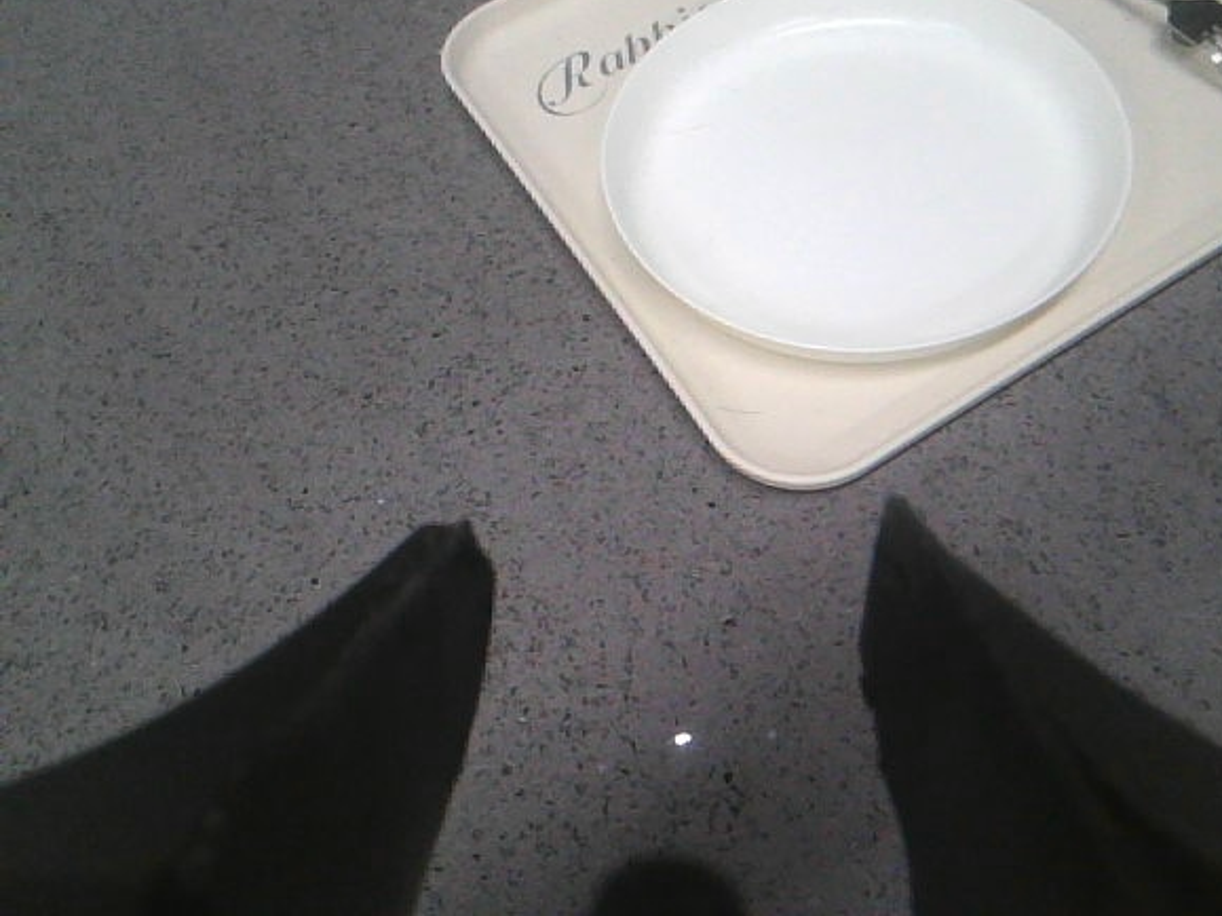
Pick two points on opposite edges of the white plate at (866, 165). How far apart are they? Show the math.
Real size ≈ 18.2 cm
Edge pixels: (602, 164), (1130, 164)
Size in the image = 1130 - 602 = 528 px
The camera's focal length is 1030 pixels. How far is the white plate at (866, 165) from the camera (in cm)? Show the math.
Depth = focal length · real size / size in the image = 1030 · 18.2 / 528 = 35.5 cm
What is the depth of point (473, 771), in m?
0.283
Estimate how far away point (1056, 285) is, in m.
0.334
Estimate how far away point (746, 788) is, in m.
0.274
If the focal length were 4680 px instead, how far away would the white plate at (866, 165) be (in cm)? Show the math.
Depth = focal length · real size / size in the image = 4680 · 18.2 / 528 = 161.3 cm
